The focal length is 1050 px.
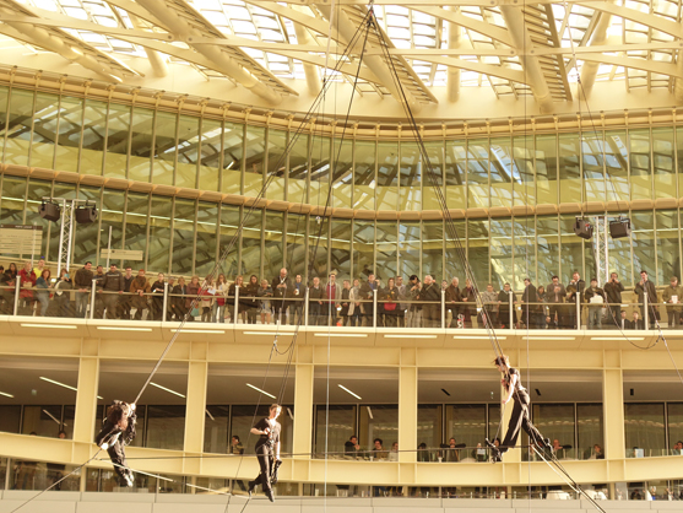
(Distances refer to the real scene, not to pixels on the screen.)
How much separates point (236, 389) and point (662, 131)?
15.8 m

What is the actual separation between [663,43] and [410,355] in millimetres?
11539

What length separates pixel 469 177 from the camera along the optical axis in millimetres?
34550

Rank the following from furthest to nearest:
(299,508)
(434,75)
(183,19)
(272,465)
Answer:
(434,75) → (183,19) → (299,508) → (272,465)

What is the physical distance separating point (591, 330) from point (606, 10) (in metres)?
8.52

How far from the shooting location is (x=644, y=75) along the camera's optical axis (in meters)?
36.6

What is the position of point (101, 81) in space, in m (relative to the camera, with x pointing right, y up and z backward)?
(-8.32, 6.06, -36.77)

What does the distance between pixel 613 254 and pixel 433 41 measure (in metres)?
9.71

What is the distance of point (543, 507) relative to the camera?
81.7 feet

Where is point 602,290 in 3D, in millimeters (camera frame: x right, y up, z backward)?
(6826, -882, -27155)

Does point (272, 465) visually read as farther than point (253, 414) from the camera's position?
No

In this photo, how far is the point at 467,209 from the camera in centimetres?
3418

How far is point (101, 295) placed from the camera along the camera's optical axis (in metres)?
26.9

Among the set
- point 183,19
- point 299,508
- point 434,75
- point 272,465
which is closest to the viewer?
point 272,465

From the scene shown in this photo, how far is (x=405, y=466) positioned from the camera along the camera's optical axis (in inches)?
1054

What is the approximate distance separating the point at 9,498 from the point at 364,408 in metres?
12.3

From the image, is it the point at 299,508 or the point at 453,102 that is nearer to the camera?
the point at 299,508

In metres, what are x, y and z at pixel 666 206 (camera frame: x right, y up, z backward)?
(10.32, 1.58, -32.90)

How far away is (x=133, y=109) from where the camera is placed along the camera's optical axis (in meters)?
33.7

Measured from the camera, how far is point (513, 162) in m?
34.4

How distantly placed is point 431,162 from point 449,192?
117cm

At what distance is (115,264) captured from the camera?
32.5 m

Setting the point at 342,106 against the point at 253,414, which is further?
the point at 342,106
